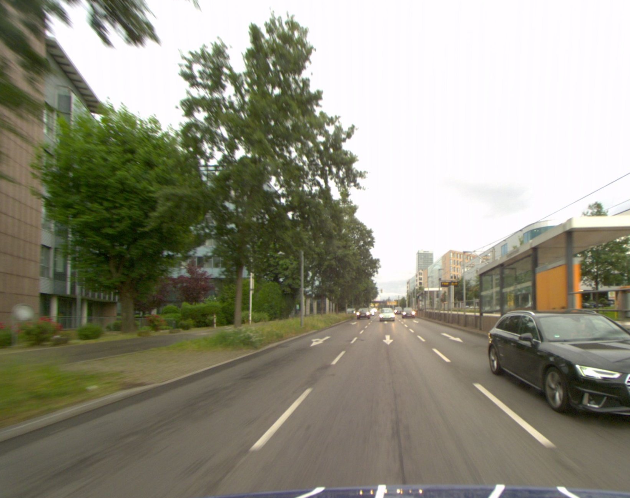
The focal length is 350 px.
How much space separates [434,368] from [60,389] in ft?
25.7

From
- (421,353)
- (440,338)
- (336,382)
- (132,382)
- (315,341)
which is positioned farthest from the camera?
(315,341)

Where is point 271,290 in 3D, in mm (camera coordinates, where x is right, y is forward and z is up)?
(-4491, 41146, -4870)

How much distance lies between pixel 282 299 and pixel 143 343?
26.4 metres

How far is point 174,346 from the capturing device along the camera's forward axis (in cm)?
1437

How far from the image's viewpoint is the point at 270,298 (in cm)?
4032

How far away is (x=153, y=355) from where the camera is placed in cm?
1261

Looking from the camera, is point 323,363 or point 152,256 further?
point 152,256

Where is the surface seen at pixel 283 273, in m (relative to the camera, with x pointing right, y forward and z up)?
(-3.26, 43.22, -3.05)

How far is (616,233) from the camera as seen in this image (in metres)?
8.93

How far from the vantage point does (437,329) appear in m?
21.9

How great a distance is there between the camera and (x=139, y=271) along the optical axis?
69.8 ft

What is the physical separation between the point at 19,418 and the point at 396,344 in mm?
11906

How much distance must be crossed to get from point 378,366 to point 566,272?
625cm

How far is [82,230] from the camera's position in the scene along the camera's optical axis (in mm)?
19933

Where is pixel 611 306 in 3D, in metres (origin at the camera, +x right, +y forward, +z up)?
(53.16, 53.18, -9.51)

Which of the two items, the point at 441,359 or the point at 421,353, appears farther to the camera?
the point at 421,353

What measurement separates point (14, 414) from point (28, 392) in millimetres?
556

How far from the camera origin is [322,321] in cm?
3059

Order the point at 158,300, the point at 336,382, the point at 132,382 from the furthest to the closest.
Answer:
the point at 158,300
the point at 132,382
the point at 336,382

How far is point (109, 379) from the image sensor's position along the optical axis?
874 centimetres

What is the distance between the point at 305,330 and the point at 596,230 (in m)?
16.8

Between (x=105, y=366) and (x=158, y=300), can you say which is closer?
(x=105, y=366)
